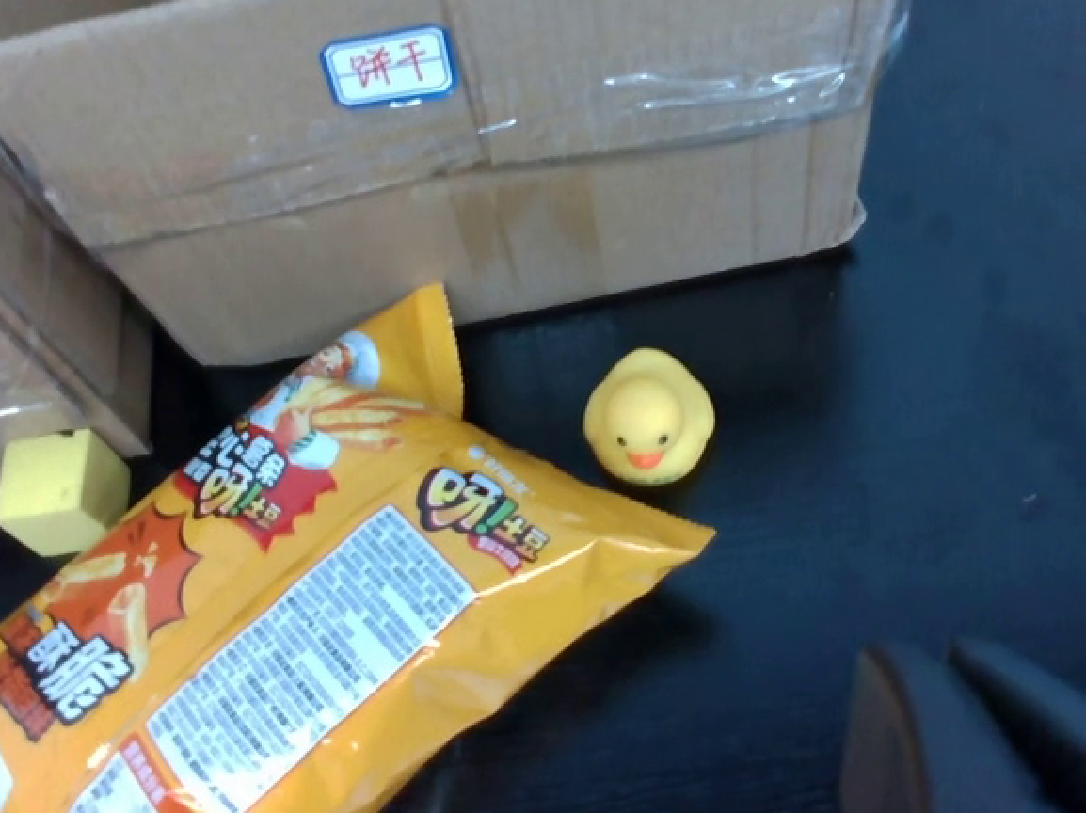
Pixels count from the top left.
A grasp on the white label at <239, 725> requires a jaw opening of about 4cm.
